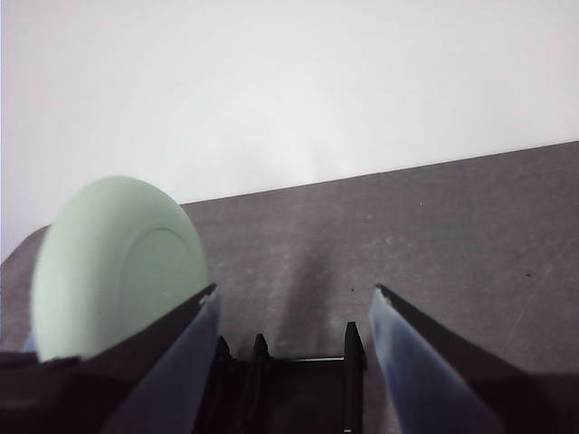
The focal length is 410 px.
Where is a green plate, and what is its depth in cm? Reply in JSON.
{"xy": [121, 258], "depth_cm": 29.6}
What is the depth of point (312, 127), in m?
0.767
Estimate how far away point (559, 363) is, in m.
0.433
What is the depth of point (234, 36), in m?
0.687
